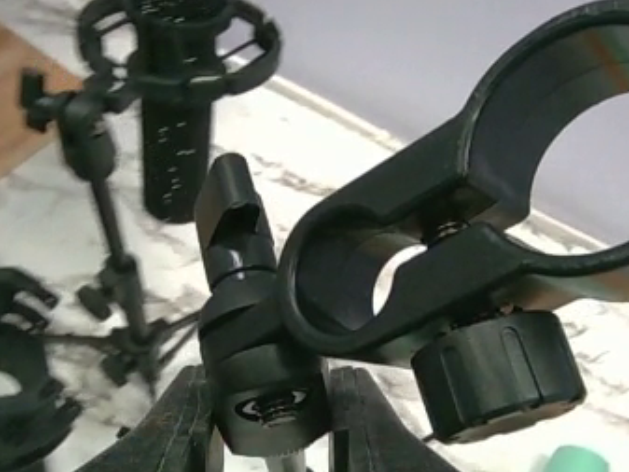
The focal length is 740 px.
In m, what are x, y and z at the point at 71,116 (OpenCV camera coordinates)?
(-0.096, -0.047, 0.292)

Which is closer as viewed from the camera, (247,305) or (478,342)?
(478,342)

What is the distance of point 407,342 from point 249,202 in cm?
3.1

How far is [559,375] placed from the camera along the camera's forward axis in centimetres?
8.1

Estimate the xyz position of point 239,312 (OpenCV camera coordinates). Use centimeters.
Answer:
(-1.1, 1.1, 10.9)

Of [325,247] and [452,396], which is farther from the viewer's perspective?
[325,247]

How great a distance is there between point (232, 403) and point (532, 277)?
51mm

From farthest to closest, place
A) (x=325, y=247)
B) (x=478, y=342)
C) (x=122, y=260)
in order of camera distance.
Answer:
(x=122, y=260) > (x=325, y=247) > (x=478, y=342)

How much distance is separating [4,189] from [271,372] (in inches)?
21.79

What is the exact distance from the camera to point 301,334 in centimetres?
10.1

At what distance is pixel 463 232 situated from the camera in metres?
0.089

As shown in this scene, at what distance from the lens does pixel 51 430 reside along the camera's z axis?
0.339 meters

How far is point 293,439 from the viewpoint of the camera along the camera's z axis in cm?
11.2

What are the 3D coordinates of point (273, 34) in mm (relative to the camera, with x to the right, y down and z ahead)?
(-20, -97, 364)

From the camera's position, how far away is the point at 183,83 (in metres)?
0.328

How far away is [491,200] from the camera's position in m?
0.092

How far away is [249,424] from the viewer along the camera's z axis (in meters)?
0.112

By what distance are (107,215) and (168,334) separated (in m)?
0.157

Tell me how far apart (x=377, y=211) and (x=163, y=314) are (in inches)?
18.64

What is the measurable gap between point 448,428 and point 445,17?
1.705 ft

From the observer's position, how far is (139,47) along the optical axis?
341mm

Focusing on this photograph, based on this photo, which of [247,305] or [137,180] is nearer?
[247,305]

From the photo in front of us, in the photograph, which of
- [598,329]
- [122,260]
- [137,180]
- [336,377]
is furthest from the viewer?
[137,180]
